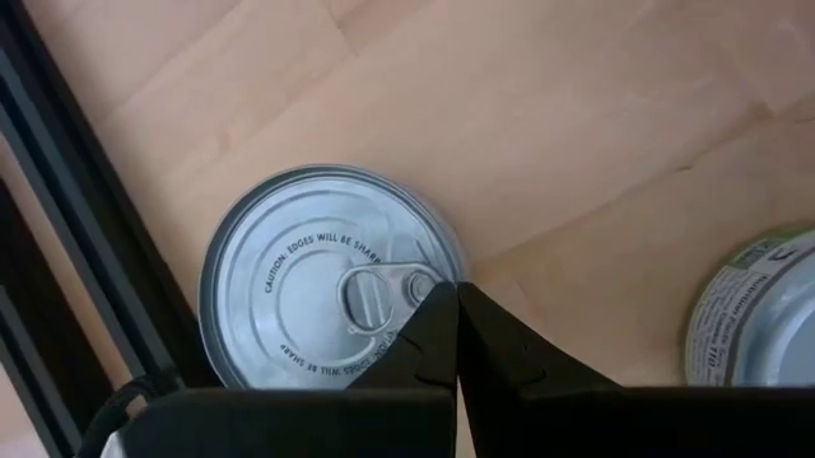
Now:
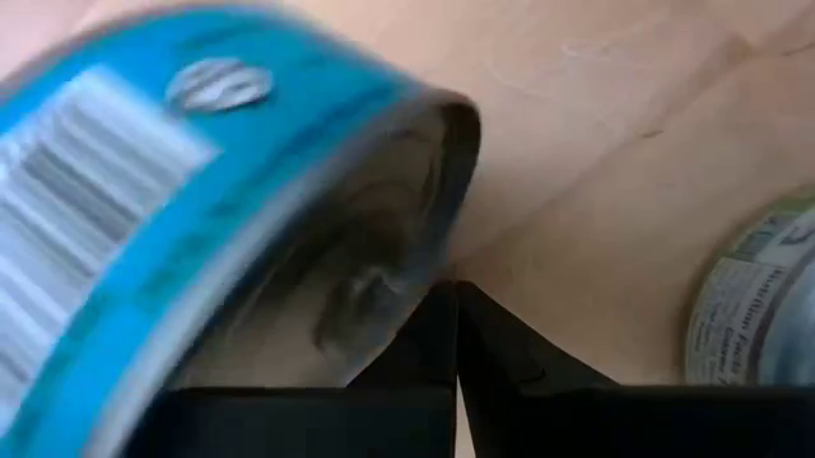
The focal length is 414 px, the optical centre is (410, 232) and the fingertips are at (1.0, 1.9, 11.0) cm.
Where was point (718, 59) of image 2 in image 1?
[748, 117]
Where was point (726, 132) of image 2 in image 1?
[742, 175]
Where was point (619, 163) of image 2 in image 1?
[656, 187]
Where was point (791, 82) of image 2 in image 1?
[797, 143]
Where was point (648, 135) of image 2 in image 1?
[682, 169]
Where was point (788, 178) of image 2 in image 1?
[784, 214]
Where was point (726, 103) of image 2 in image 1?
[745, 154]
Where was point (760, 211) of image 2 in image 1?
[759, 236]
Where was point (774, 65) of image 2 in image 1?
[786, 129]
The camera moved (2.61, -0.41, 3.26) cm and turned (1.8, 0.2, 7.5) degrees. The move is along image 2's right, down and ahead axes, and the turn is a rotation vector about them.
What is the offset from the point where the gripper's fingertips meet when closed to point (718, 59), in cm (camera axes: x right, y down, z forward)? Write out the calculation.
Same point in image 1: (748, 117)
Lens distortion: small
With the camera's turn undone = (748, 117) rotated by (-1.8, -0.2, -7.5) degrees = (726, 89)
Disparity in y = 89 - 59 = 30 px
Pixels from centre = 89 - 232 = -143 px
Depth = (focal length * move down - pixels from centre * move ahead) / disparity = (414 * (-0.41) - (-143) * 3.26) / 30 = (-169.74 - (-466.18)) / 30 = 296.44 / 30 = 9.9 cm
Right of the camera ~ 7.5 cm
Down from the camera ~ -4.2 cm
Offset = (right, down, depth) - fingertips = (7.5, -4.2, 9.9) - (1.0, 1.9, 11.0) = (6.5, -6.1, -1.1) cm
Would closing now pinch that exact spot? no
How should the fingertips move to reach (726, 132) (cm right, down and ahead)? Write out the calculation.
Same point in image 1: (742, 175)
Lens distortion: small, but the shift is too small to rely on once the turn is undone
Depth by eye ~ 9.6 cm
Right of the camera = (x - centre x) * depth / focal length = (726 - 410) * 9.6 / 414 = 7.3 cm
Down from the camera = (y - centre y) * depth / focal length = (132 - 232) * 9.6 / 414 = -2.3 cm
Offset = (right, down, depth) - fingertips = (7.3, -2.3, 9.6) - (1.0, 1.9, 11.0) = (6.3, -4.2, -1.4) cm
Would closing now pinch that exact spot? no
